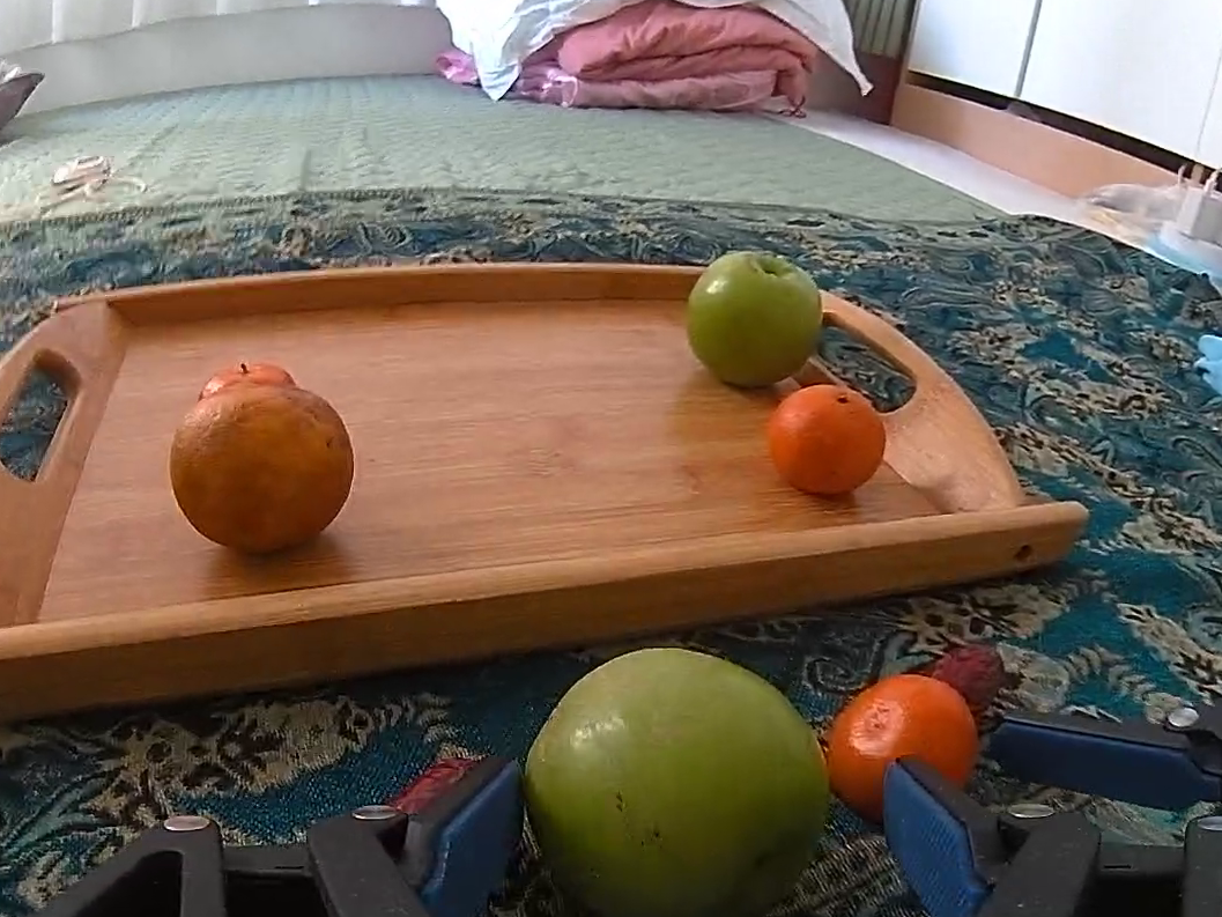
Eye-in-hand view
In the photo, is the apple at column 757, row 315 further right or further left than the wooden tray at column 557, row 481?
right
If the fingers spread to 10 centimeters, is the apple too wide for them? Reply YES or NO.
NO
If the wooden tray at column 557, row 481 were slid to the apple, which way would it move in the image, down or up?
up
